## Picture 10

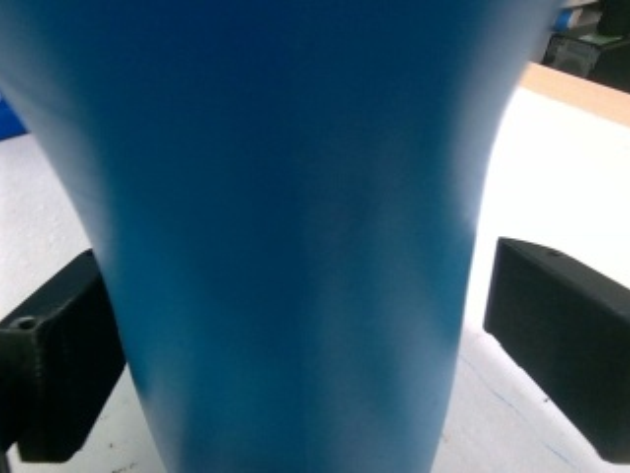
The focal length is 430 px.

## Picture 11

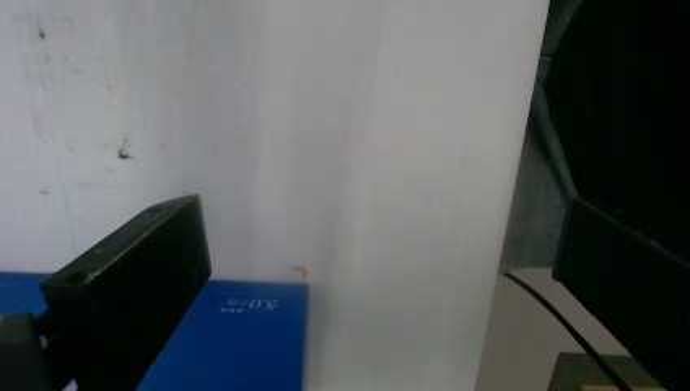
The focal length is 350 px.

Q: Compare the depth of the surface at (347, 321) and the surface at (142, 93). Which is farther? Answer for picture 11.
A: The surface at (347, 321)
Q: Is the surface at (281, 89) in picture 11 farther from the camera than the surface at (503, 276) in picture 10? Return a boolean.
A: True
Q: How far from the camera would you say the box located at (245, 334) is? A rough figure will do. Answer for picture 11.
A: Approximately 8 inches
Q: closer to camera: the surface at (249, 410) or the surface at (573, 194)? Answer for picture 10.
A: The surface at (249, 410)
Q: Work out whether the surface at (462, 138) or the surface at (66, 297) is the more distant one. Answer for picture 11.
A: The surface at (462, 138)
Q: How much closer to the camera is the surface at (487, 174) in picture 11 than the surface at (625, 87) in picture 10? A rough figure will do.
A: 46 inches
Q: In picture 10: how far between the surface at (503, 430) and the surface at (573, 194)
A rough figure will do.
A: Approximately 6 inches
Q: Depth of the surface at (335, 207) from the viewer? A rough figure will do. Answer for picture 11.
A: Approximately 9 inches
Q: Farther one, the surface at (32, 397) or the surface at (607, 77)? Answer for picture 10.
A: The surface at (607, 77)
